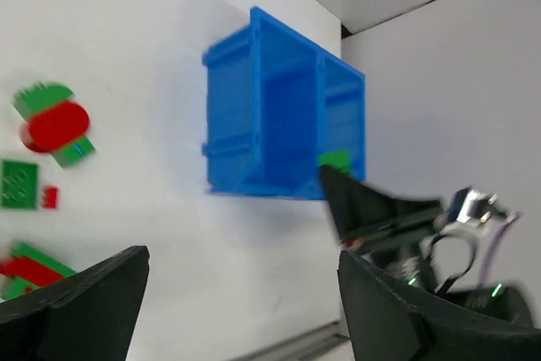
the small green lego seen at (18, 176) depth along approach from the fingertips - 6 in.
the small green lego seen at (18, 176) lateral side vs the fingertips - Left.
